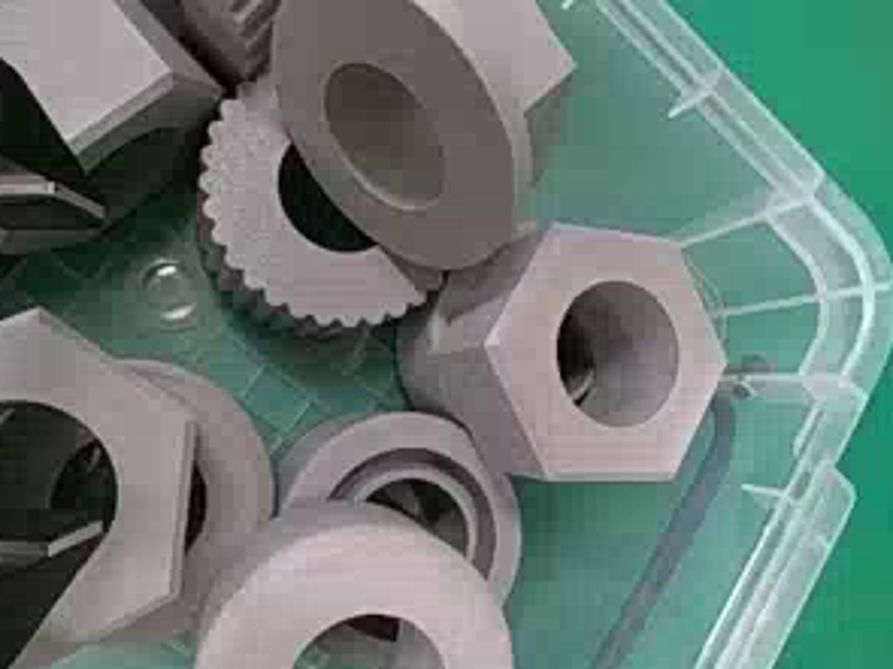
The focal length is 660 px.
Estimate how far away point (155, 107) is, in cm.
20.3
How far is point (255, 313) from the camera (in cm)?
26.8
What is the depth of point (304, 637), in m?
0.186
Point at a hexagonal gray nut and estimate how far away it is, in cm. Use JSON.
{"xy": [537, 322], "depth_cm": 21.5}
